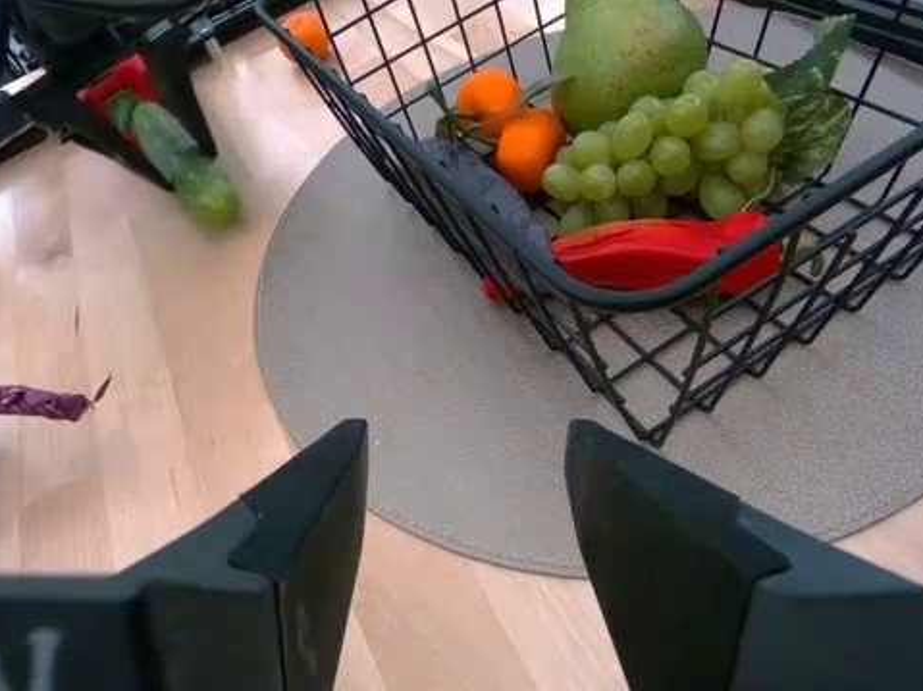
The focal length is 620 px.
Which way should the camera pan to bring the green pear to the middle of the frame: left or right? Answer: Right
To get the green pear closer to the gripper, should someone slide it left or right in the camera image? Answer: Left
Would panning the wrist camera slightly left bring the red pepper at (665, 249) nearer the image centre? Answer: No
In a top-to-bottom list of what's in the photo, would the red pepper at (665, 249) be placed ahead of the green pear? Answer: No
